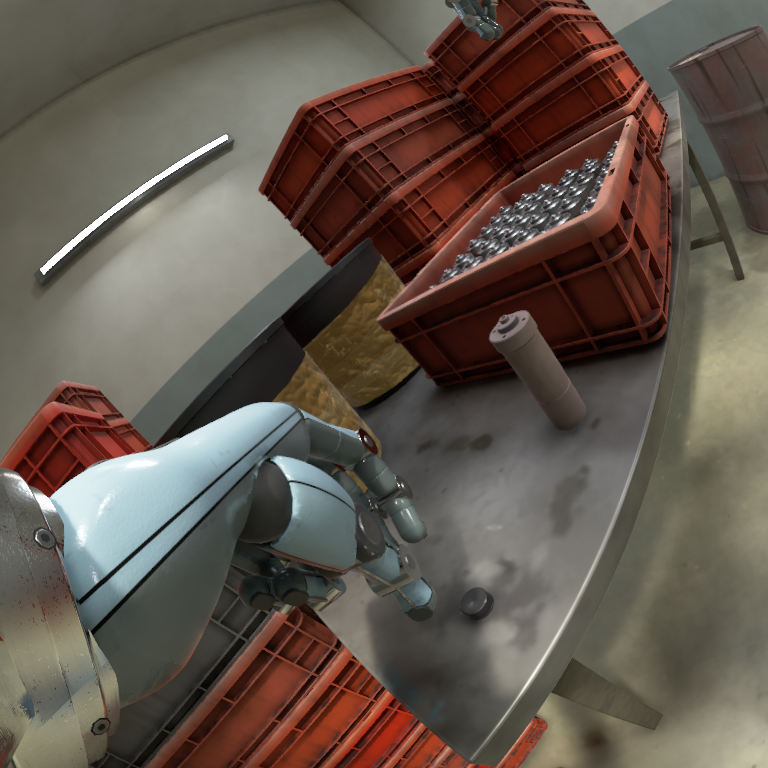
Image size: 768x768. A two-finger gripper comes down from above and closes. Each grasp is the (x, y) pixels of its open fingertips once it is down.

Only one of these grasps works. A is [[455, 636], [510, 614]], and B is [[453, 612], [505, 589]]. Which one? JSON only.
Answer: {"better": "B", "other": "slips"}

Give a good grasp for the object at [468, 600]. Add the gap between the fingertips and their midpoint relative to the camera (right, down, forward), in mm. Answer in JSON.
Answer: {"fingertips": [[457, 630], [499, 578]], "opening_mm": 41, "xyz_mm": [57, 134, 205]}

